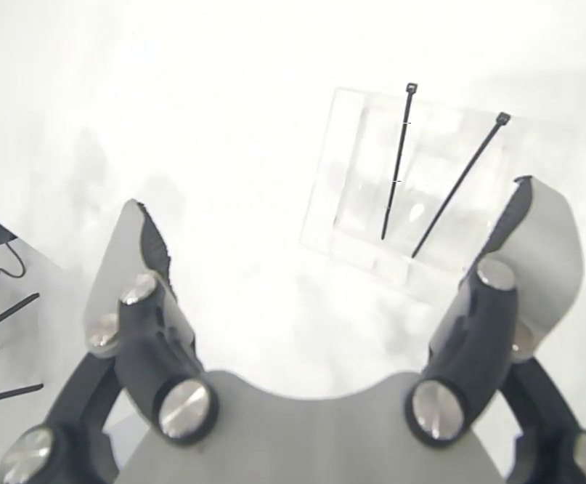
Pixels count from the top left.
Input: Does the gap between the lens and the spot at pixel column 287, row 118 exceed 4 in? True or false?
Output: True.
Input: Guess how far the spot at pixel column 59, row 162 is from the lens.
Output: Roughly 0.384 m.
